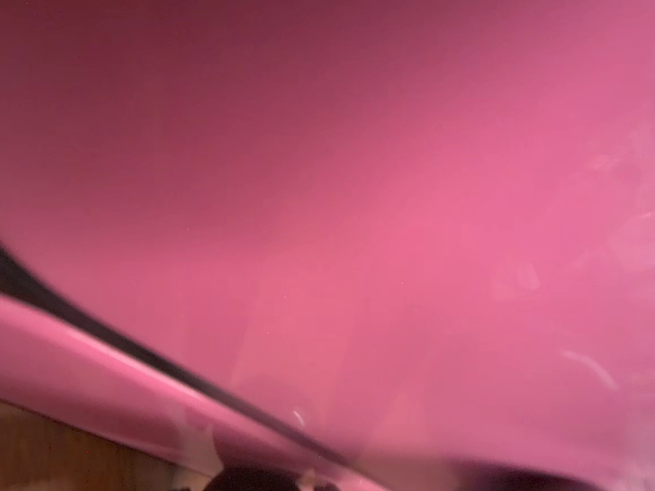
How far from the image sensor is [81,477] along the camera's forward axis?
80 mm

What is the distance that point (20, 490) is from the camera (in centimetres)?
6.9

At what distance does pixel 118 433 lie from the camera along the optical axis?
79 millimetres

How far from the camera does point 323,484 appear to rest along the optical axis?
8.9 cm

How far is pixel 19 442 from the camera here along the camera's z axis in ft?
0.234
